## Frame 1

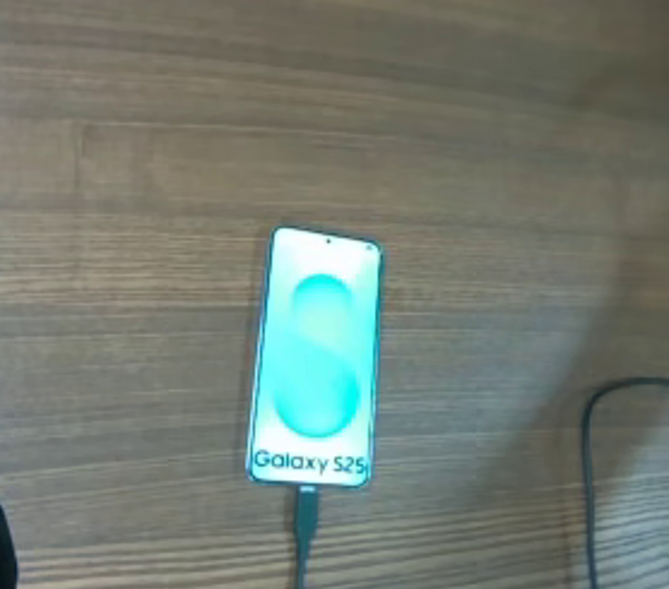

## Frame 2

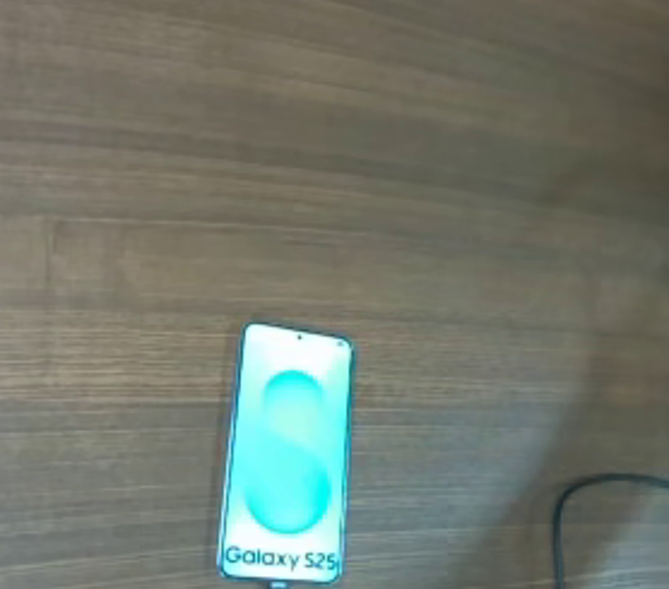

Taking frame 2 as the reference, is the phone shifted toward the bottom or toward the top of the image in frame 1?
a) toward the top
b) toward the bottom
a

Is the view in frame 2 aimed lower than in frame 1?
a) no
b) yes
a

